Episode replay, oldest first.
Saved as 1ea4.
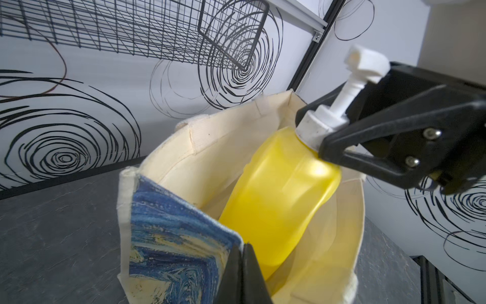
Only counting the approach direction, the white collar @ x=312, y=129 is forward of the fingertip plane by 53 mm.
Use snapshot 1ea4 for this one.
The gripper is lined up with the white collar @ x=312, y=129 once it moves 50 mm right and 48 mm up.
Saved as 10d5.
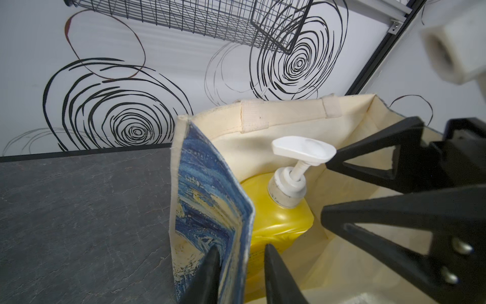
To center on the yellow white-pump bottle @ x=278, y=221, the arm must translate right.
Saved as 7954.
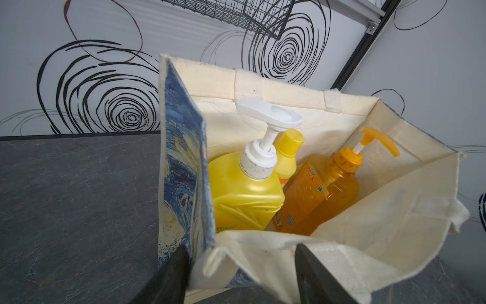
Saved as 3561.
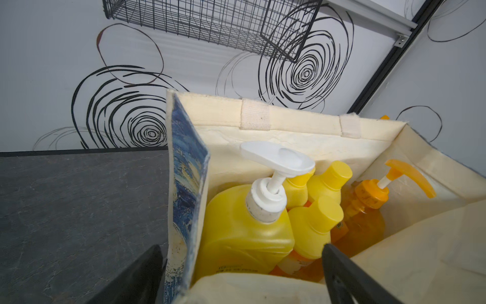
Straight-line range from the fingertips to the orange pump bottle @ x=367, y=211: 237 mm.
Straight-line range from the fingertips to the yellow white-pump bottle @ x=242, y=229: 63 mm.
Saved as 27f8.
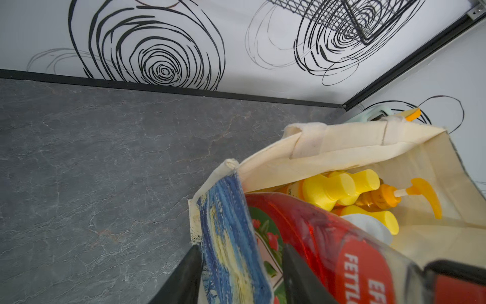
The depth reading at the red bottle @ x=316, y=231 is 95 mm.
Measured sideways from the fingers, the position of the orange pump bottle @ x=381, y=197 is 219 mm right.
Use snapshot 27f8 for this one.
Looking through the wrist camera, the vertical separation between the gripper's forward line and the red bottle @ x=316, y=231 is 9 mm up.
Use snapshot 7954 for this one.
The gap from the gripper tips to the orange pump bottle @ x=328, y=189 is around 221 mm.
